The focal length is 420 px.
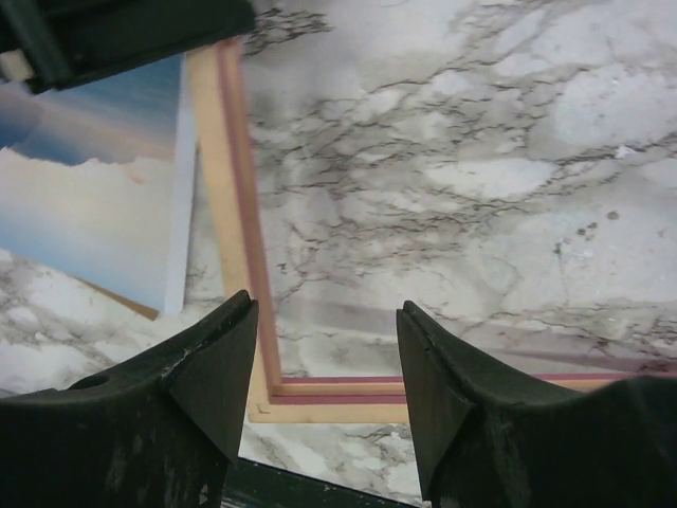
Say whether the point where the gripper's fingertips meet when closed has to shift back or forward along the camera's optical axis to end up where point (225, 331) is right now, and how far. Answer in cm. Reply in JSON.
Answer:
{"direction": "back", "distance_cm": 3.7}

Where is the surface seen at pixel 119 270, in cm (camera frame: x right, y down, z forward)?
(-20.1, 1.2, 37.1)

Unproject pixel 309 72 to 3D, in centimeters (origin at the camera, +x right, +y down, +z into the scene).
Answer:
(-2.1, -12.2, 27.2)

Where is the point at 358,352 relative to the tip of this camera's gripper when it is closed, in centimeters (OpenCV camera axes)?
(1.9, 5.7, 18.2)

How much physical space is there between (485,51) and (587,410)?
24.9 centimetres

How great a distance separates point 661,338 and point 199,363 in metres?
0.292

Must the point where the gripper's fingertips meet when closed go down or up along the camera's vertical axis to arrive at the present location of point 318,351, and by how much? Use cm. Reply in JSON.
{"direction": "down", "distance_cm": 5.8}

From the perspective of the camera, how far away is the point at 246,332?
13.4 centimetres

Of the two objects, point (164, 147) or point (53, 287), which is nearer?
point (164, 147)

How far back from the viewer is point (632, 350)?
0.269 meters

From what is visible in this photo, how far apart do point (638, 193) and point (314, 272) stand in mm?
216

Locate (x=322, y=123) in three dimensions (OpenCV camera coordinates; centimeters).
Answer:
(-1.3, -9.0, 28.0)

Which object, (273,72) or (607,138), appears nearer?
(607,138)

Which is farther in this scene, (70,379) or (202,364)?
(70,379)

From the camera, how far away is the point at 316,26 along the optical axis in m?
0.262

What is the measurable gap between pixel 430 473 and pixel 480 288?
0.677 feet

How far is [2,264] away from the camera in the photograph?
16.51 inches

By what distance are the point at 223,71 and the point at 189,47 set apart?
31 millimetres

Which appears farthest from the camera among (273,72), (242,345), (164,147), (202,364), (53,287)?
(53,287)

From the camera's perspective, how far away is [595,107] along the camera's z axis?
23.3cm

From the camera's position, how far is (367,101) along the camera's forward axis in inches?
10.53

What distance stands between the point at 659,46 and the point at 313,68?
0.637 feet

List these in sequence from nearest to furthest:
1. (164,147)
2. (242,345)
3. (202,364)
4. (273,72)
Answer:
1. (202,364)
2. (242,345)
3. (273,72)
4. (164,147)

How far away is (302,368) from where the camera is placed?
352mm

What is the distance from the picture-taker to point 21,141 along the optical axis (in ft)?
1.166

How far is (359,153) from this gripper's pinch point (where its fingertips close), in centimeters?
15.9

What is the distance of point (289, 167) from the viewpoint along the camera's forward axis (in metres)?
0.297
